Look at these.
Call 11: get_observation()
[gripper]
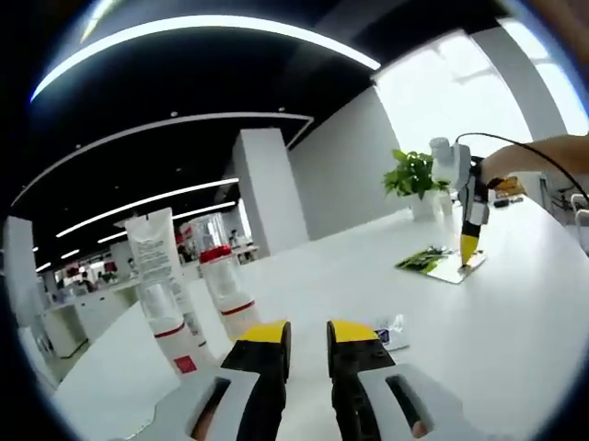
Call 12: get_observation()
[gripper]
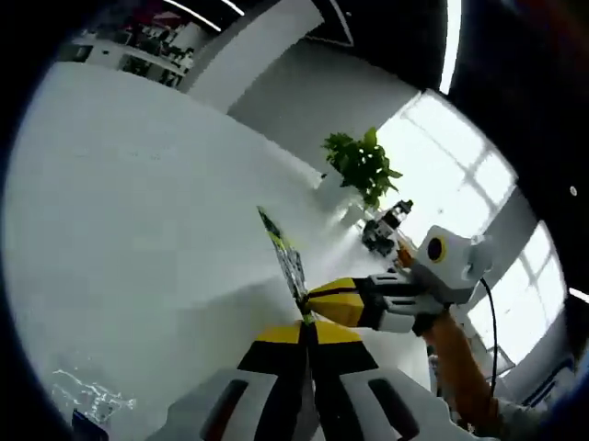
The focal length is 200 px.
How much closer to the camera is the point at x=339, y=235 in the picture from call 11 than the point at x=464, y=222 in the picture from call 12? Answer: 52.5 centimetres
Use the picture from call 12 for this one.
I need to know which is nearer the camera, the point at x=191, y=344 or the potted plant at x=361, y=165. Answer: The point at x=191, y=344
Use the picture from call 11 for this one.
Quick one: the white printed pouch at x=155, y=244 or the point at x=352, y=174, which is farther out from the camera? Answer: The point at x=352, y=174
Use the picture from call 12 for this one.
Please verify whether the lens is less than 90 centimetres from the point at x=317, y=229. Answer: Yes
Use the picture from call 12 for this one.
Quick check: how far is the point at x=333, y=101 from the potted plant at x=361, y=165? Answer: About 203.8 centimetres
